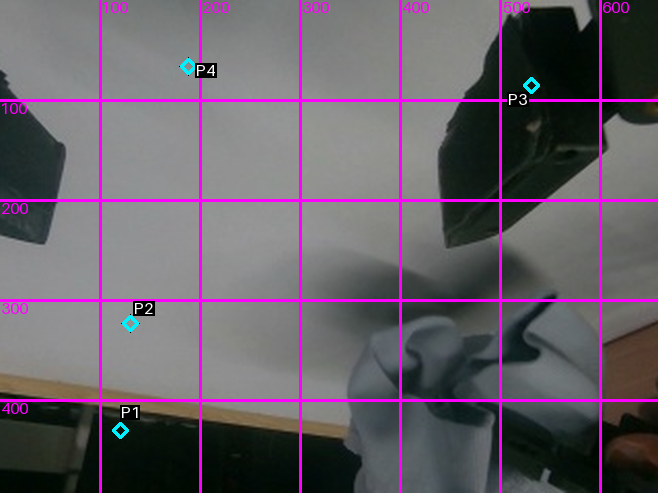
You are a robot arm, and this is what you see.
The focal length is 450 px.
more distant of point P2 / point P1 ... point P1
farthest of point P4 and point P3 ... point P4
